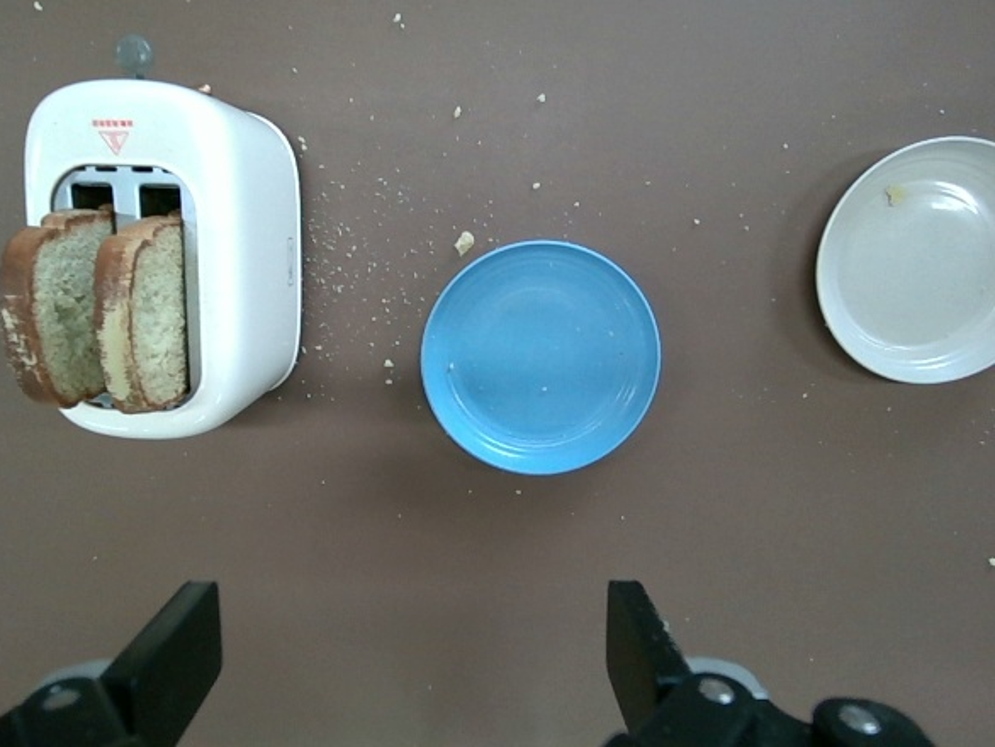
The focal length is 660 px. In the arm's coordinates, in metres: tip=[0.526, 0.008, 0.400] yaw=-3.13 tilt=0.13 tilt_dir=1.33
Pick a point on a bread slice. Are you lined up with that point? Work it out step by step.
Bread slice: pixel (46, 267)
Going straight down, the gripper lands at: (459, 322)
Offset right in the image ≈ -0.209 m
Offset up in the image ≈ 0.068 m
Image right, in the arm's axes = (cos(yaw), sin(yaw)) = (cos(-3.13), sin(-3.13)) = (-1.000, -0.012)
Image up, in the arm's axes = (-sin(yaw), cos(yaw)) = (0.012, -1.000)
Move = offset right × image right + offset up × image up = -0.209 × (-1.000, -0.012) + 0.068 × (0.012, -1.000) = (0.210, -0.065) m
Target = tip + move = (0.526, 0.008) + (0.210, -0.065) = (0.736, -0.057) m
Length of the move = √(0.210² + (-0.065)²) = 0.220 m
Lined up (within 0.02 m)? 0.220 ≥ 0.02, so no
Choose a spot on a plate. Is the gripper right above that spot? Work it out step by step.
Plate: pixel (540, 343)
Going straight down, the gripper lands at: (459, 322)
Offset right in the image ≈ 0.068 m
Offset up in the image ≈ -0.021 m
Image right, in the arm's axes = (cos(yaw), sin(yaw)) = (cos(-3.13), sin(-3.13)) = (-1.000, -0.012)
Image up, in the arm's axes = (-sin(yaw), cos(yaw)) = (0.012, -1.000)
Move = offset right × image right + offset up × image up = 0.068 × (-1.000, -0.012) + (-0.021) × (0.012, -1.000) = (-0.068, 0.020) m
Target = tip + move = (0.526, 0.008) + (-0.068, 0.020) = (0.458, 0.028) m
Length of the move = √((-0.068)² + 0.020²) = 0.071 m
Lined up (within 0.02 m)? 0.071 ≥ 0.02, so no
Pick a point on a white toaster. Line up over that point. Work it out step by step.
White toaster: pixel (136, 145)
Going straight down, the gripper lands at: (459, 322)
Offset right in the image ≈ -0.182 m
Offset up in the image ≈ 0.134 m
Image right, in the arm's axes = (cos(yaw), sin(yaw)) = (cos(-3.13), sin(-3.13)) = (-1.000, -0.012)
Image up, in the arm's axes = (-sin(yaw), cos(yaw)) = (0.012, -1.000)
Move = offset right × image right + offset up × image up = -0.182 × (-1.000, -0.012) + 0.134 × (0.012, -1.000) = (0.184, -0.132) m
Target = tip + move = (0.526, 0.008) + (0.184, -0.132) = (0.710, -0.124) m
Length of the move = √(0.184² + (-0.132)²) = 0.226 m
Lined up before the move (within 0.02 m)? 0.226 ≥ 0.02, so no
